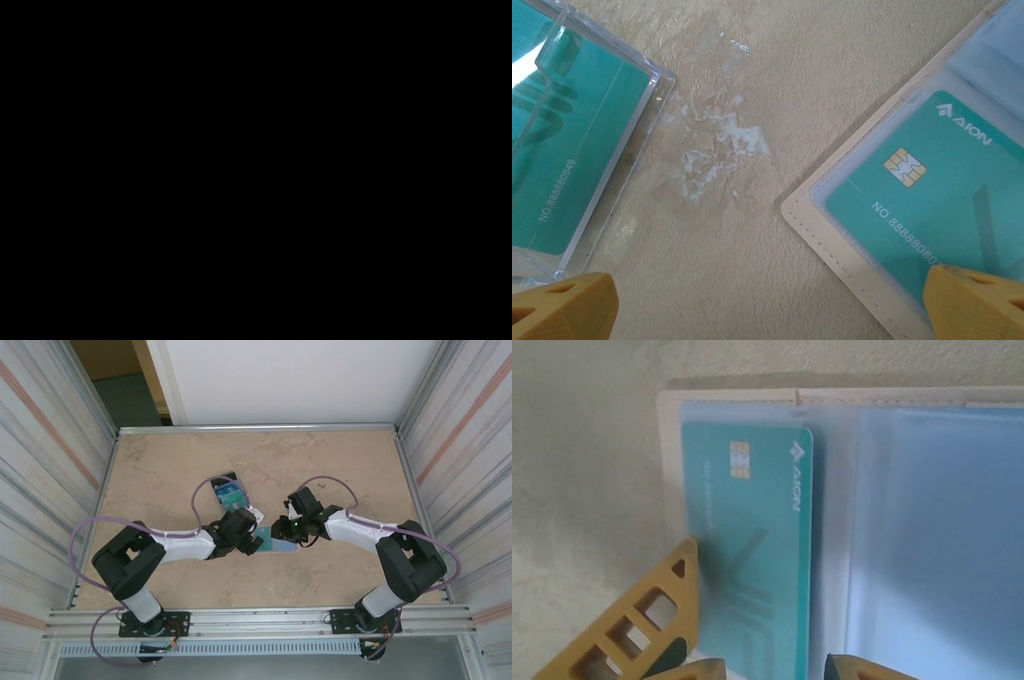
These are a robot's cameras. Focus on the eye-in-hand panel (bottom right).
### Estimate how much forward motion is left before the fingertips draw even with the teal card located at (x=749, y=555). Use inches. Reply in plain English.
For the fingertips to be even with the teal card located at (x=749, y=555), the arm must advance 1.9 in.

